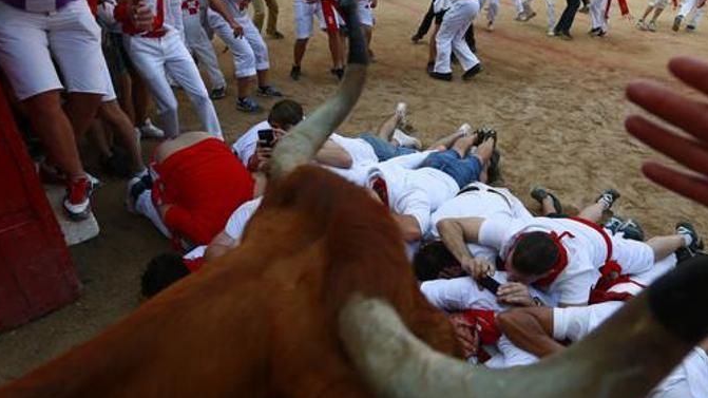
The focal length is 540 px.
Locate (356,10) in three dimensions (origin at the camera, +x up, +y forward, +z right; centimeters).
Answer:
(71, 200, 1)

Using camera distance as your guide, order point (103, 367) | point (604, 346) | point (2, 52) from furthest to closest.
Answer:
point (2, 52) > point (103, 367) > point (604, 346)

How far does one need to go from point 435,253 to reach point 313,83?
551 centimetres

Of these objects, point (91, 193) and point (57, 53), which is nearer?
point (57, 53)

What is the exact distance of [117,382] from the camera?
3.99 feet

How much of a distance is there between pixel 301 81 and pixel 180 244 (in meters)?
5.10

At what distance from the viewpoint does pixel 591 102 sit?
9.34 m

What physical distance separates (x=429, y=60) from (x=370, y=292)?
9791 mm

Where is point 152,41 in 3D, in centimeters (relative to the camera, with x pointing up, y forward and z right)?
(165, 562, -211)

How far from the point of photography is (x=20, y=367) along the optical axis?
3.72m

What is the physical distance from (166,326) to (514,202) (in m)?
4.22

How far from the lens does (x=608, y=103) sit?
933cm

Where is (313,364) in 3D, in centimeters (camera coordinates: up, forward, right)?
(-41, 134, -10)

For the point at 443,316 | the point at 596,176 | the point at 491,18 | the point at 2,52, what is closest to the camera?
the point at 443,316

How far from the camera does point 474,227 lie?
4396mm

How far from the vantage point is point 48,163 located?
5.21m

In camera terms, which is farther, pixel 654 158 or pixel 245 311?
pixel 654 158

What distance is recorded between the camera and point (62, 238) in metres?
3.90

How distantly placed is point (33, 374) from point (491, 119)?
7814mm

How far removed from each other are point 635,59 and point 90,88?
12.1m

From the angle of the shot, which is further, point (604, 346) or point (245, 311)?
point (245, 311)

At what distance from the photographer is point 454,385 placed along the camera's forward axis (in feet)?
3.43

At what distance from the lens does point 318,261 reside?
1.44 metres
